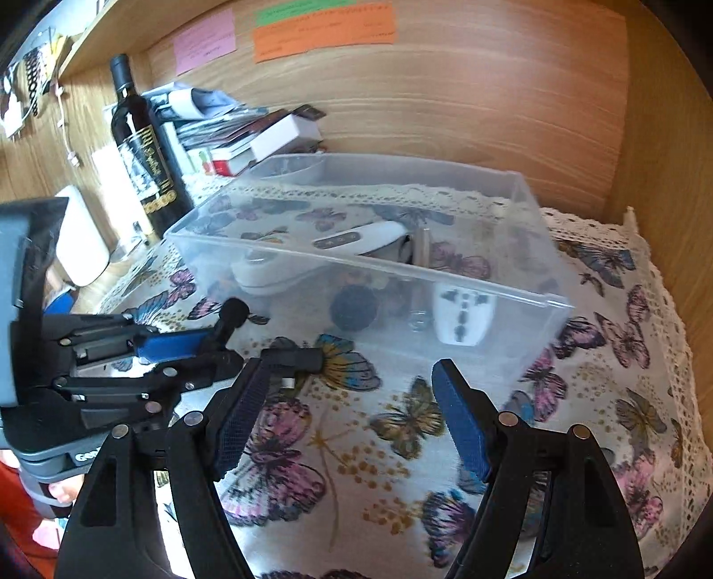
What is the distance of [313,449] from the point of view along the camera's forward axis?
130 millimetres

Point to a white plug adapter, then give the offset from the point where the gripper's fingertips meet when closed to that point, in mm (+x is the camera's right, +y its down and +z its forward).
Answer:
(463,314), offset (53, -27, -5)

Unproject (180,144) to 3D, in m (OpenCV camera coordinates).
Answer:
(-0.224, -0.199, 0.273)

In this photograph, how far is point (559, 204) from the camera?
287 millimetres

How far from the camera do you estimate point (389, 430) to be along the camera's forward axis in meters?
0.14

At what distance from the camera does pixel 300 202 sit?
12.64 inches

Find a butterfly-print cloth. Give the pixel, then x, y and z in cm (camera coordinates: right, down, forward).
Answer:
(401, 427), at (2.8, 7.2, 13.5)

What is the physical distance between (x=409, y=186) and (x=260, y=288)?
0.672 feet

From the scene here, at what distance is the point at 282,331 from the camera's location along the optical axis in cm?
18.8

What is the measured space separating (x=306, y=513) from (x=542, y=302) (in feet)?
0.49

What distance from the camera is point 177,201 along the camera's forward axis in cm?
30.3

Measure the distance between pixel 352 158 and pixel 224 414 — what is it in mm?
243

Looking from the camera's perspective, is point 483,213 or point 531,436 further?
point 483,213

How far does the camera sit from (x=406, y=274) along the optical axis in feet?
0.38

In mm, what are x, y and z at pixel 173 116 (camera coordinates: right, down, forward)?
(-240, -243, 257)

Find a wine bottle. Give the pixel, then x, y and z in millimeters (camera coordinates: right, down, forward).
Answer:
(142, 151), at (-255, -177, 230)

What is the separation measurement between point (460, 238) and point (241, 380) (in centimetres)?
22.8

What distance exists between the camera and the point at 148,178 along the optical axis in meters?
0.26

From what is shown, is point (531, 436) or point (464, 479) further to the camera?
point (464, 479)

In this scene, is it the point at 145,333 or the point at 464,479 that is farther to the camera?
the point at 145,333
